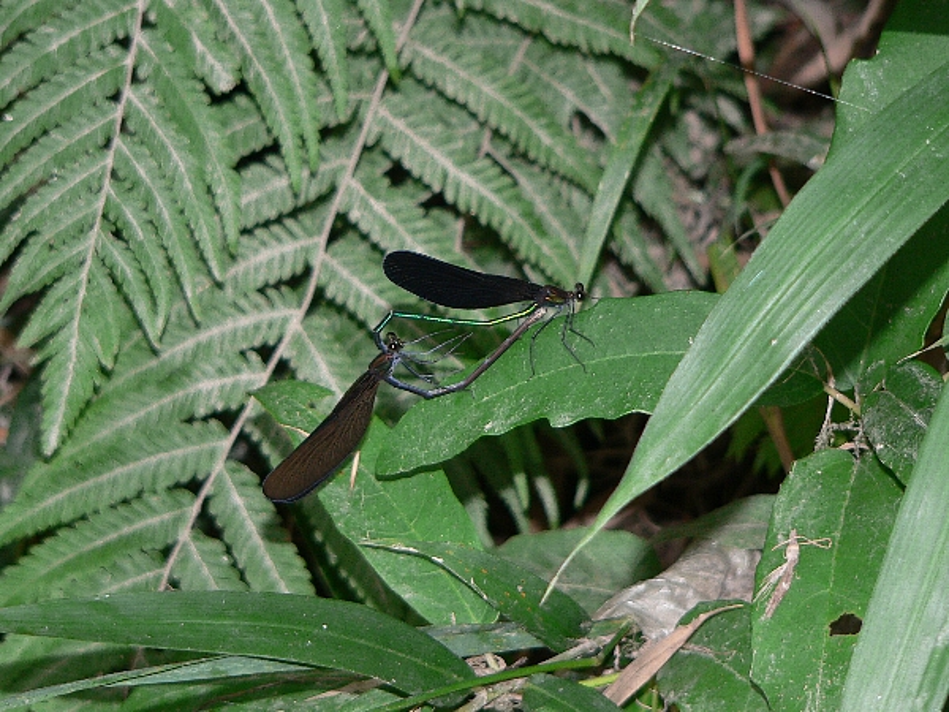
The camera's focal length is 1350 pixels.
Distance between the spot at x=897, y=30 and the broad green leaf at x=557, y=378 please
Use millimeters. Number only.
114
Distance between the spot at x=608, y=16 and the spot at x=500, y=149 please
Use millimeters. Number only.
53
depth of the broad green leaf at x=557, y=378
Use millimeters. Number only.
302
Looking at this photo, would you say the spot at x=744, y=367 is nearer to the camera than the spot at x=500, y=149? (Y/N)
Y
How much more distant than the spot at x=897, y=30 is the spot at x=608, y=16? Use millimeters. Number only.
110
